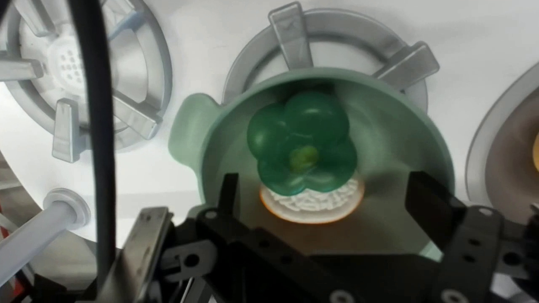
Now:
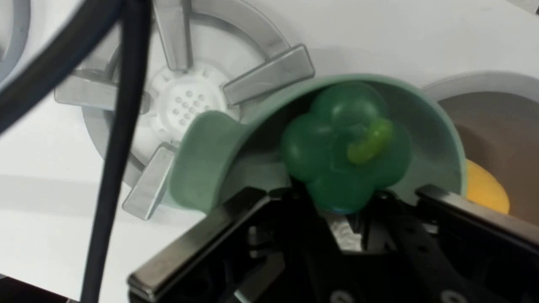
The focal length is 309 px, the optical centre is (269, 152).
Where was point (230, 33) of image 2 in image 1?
[344, 43]
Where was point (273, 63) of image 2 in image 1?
[394, 66]
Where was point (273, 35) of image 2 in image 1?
[389, 37]
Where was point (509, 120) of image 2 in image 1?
out of view
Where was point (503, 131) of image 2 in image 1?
out of view
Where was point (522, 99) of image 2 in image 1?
out of view
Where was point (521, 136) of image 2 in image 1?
out of view
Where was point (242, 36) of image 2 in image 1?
[356, 44]
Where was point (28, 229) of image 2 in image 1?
hidden
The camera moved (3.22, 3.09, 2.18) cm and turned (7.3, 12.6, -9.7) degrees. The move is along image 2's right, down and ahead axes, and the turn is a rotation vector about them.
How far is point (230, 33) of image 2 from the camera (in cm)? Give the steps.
Match in image 1: (344, 43)
Lens distortion: small
Without the rotation = (344, 43) rotated by (-7.3, -12.6, 9.7) degrees = (286, 96)
Parallax in y = 96 - 33 = 63 px
Pixels from centre = 96 - 152 = -56 px
Depth = (focal length · move down - pixels from centre · move ahead) / parallax = (309 · 3.09 - (-56) · 2.18) / 63 = (954.81 - (-122.08)) / 63 = 1076.89 / 63 = 17.1 cm
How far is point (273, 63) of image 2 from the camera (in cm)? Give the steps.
Match in image 1: (394, 66)
Lens distortion: small
Without the rotation = (394, 66) rotated by (-7.3, -12.6, 9.7) degrees = (327, 126)
Parallax in y = 126 - 63 = 63 px
Pixels from centre = 126 - 152 = -26 px
Depth = (focal length · move down - pixels from centre · move ahead) / parallax = (309 · 3.09 - (-26) · 2.18) / 63 = (954.81 - (-56.68)) / 63 = 1011.49 / 63 = 16.1 cm
